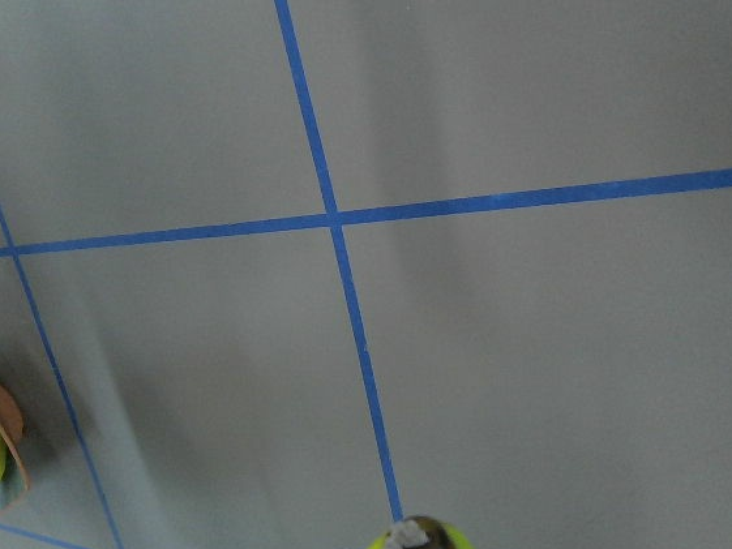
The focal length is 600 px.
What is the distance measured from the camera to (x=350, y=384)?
48.3 centimetres

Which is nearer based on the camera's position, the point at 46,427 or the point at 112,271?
the point at 112,271

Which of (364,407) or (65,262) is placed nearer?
(364,407)

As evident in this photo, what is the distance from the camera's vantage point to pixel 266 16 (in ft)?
1.335

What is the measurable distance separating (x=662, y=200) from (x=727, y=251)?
0.044m

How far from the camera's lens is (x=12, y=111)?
561 mm

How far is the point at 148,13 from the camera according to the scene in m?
0.451

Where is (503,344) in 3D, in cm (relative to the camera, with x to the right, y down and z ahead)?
(9.3, 4.8, 40.9)

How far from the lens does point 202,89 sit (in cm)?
45.2

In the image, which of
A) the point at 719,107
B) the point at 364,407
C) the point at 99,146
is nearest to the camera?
the point at 719,107

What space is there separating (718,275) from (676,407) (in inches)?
3.49

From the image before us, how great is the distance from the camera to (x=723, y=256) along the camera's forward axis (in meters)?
0.328

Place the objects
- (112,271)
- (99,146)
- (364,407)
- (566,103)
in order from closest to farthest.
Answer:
(566,103)
(364,407)
(99,146)
(112,271)

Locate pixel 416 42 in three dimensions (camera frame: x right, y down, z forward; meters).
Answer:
(0.031, -0.143, 0.366)

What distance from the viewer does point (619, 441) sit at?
39.3 cm

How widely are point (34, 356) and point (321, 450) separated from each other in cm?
37.3

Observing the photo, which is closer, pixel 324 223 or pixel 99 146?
pixel 324 223

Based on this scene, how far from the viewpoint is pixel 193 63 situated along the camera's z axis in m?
0.448

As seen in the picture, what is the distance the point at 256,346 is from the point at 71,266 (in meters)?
0.224

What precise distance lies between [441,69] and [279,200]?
0.158 m

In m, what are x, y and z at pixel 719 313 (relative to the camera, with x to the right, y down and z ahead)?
(0.201, 0.022, 0.339)

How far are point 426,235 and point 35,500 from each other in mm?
686

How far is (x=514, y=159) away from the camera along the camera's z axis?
1.191ft
